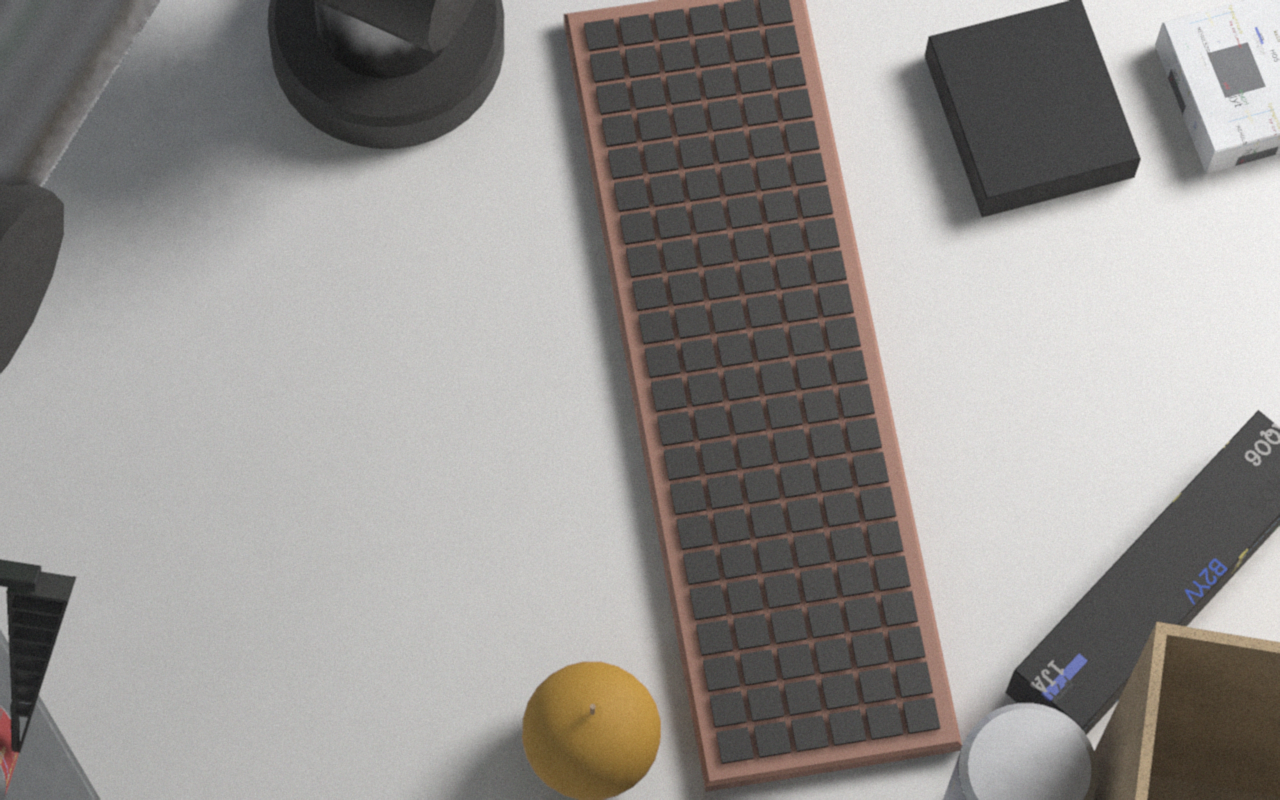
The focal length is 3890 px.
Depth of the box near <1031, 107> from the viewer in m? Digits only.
2.06
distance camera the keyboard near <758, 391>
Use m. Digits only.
2.01
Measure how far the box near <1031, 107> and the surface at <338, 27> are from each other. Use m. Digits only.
0.37
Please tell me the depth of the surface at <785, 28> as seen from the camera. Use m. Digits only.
2.08
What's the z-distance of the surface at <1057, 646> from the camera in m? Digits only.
1.94
